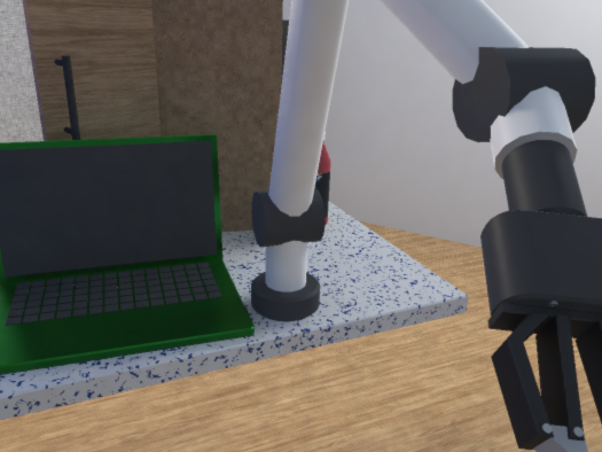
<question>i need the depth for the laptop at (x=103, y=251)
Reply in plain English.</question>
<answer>Maybe 77.6 cm.</answer>
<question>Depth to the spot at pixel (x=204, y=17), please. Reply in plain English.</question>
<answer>83.6 cm.</answer>
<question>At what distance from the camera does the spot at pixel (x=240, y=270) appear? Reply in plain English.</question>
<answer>It's about 82.9 cm away.</answer>
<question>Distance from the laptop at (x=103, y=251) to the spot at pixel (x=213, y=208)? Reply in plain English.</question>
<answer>~17.1 cm</answer>
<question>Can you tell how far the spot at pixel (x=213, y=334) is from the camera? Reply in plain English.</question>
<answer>Close to 64.2 cm.</answer>
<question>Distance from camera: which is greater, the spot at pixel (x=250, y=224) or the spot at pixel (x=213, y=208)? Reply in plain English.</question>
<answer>The spot at pixel (x=250, y=224), it's more distant.</answer>
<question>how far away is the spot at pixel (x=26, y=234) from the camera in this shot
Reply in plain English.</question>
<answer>Roughly 73.6 cm.</answer>
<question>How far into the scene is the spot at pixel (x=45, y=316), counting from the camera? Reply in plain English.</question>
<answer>66.3 cm.</answer>
